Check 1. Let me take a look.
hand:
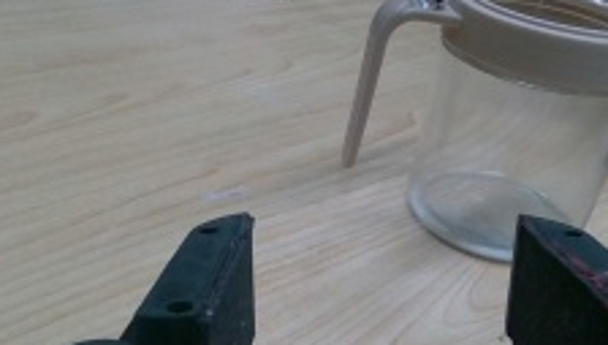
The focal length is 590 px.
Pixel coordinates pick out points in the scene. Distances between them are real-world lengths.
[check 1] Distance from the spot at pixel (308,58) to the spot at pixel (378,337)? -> about 0.260 metres
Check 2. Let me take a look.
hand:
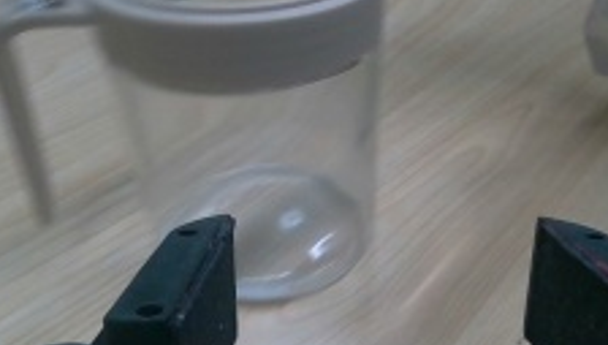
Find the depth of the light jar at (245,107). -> about 0.147 metres
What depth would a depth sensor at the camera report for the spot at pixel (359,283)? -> about 0.193 metres
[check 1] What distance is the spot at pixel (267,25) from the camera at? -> about 0.468 metres
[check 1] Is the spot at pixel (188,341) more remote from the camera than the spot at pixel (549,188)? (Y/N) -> N
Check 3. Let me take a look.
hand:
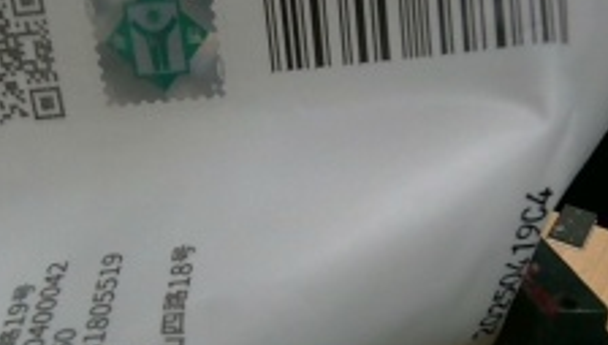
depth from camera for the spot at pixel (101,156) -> about 0.075 metres
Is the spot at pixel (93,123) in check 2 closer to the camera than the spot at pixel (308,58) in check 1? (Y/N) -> Y
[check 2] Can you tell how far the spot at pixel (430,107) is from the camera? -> about 0.286 metres
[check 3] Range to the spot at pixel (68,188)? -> about 0.075 metres
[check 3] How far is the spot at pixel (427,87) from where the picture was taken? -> about 0.069 metres
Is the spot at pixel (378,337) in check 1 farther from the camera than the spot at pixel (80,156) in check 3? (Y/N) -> Y
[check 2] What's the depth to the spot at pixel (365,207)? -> about 0.192 metres
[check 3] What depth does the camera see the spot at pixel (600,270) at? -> about 0.315 metres
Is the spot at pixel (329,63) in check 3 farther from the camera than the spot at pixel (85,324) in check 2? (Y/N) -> N
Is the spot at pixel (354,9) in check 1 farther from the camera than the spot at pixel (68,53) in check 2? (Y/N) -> Y
